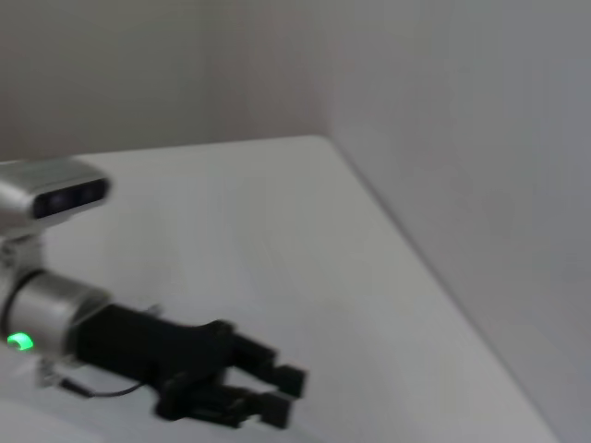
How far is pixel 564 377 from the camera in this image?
48.9 centimetres

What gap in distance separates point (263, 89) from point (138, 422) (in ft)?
2.54

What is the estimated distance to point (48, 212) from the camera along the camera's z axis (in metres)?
0.37

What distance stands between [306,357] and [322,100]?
18.04 inches

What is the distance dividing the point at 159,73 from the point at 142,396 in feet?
2.55

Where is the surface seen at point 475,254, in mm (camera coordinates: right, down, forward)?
(185, 34, 599)

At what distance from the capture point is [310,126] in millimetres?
938

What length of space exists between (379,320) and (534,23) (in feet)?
1.06

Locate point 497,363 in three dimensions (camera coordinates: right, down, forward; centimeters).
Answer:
(20.0, 14.4, 57.6)

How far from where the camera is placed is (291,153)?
85.5 centimetres

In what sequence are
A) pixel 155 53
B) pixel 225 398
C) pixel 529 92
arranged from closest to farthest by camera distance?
pixel 225 398, pixel 529 92, pixel 155 53

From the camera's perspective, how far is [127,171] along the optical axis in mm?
780

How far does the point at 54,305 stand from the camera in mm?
372

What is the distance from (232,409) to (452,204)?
0.38 m

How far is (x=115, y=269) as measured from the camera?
63.0 cm

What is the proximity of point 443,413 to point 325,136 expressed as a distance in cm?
50.0

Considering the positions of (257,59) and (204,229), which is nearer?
(204,229)

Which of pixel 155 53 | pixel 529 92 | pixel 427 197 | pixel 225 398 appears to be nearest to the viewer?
pixel 225 398

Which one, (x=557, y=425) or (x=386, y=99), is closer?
(x=557, y=425)

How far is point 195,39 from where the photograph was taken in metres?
1.11

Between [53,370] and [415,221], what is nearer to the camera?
[53,370]

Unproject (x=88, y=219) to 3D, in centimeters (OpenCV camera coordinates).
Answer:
(-26.3, -0.4, 69.3)

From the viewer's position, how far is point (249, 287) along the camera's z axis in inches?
24.73
